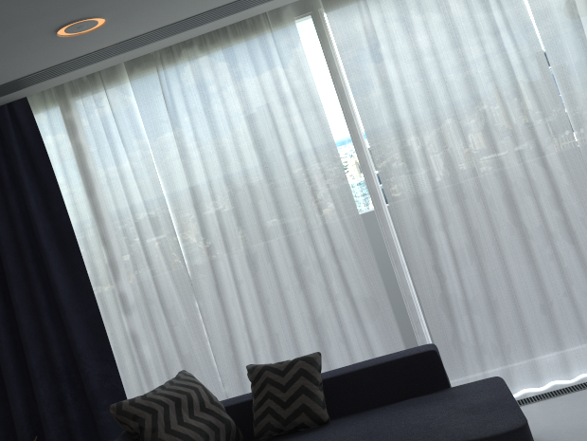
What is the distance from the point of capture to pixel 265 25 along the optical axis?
505 cm

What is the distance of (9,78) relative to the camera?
452 centimetres

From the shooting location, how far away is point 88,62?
4710 mm

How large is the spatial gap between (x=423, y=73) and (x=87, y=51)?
1.93m

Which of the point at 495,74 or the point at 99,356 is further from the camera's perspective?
the point at 99,356

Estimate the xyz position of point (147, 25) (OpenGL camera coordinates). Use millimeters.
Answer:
(-777, 1035, -4338)

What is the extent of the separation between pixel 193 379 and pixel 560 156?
7.86ft

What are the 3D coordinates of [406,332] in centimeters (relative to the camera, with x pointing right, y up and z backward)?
(67, -66, -517)

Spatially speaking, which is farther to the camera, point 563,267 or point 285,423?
point 563,267

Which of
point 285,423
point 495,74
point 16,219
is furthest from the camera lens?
point 16,219

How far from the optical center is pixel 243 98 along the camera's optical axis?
503cm

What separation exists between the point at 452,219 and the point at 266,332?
1292mm

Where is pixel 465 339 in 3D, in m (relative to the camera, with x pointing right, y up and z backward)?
(0.99, -0.67, -5.00)

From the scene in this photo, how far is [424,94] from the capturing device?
4894 mm

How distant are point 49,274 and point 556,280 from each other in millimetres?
3015

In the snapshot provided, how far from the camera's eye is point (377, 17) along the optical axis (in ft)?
16.2

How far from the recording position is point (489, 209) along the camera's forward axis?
4909 millimetres

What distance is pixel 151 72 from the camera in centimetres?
514

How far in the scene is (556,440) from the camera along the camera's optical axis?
4.13 m

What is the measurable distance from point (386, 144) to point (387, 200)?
13.0 inches

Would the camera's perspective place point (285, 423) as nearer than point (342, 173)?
Yes

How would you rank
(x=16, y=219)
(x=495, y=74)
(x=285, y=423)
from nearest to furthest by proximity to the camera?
(x=285, y=423) → (x=495, y=74) → (x=16, y=219)

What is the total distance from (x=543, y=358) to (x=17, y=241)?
323 cm
